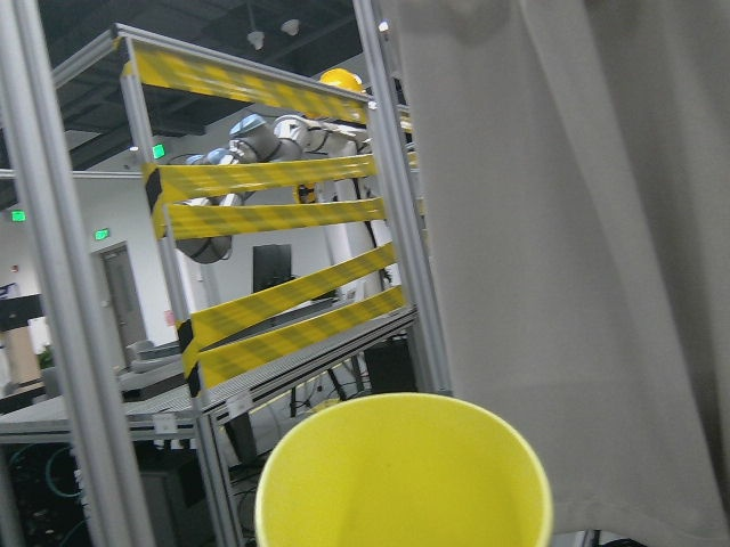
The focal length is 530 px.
- Between point (x=657, y=364) and point (x=348, y=328), which is nearer the lens?
= point (x=657, y=364)
- Between point (x=78, y=393) and point (x=251, y=312), which is nearer the lens?
= point (x=78, y=393)
- Between point (x=29, y=214) and point (x=477, y=300), which is nearer the lens?
= point (x=29, y=214)
- Report the depth value at point (x=437, y=258). I need it in millimetres. Just the number.
= 890
- Based on this photo, what's the distance between point (x=29, y=214) and point (x=437, y=258) (millimetres)? Just the number.
= 619
